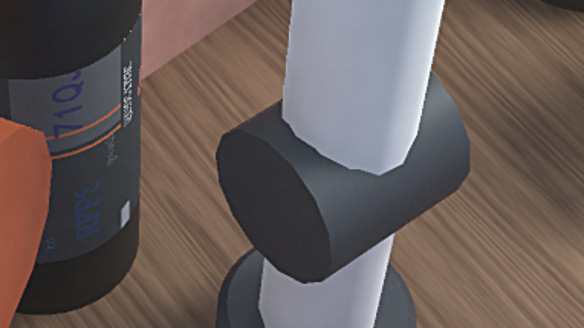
1. between the spot at column 80, row 127 and the spot at column 162, row 106 which is further from camera
The spot at column 162, row 106
2. Could you estimate how far the spot at column 120, row 112 is from the camera, in centimeters? Roughly is fine.
61 cm
3. Which of the spot at column 506, row 191 or the spot at column 126, row 176 is the shorter distance from the camera?
The spot at column 126, row 176
4. Please tell me whether the spot at column 124, row 23 or the spot at column 14, row 185 is farther from the camera.
The spot at column 124, row 23
5. Roughly how far is the spot at column 80, row 127 from the spot at column 162, row 106 in the actual scene, in centimeters? Roughly is fine.
17 cm
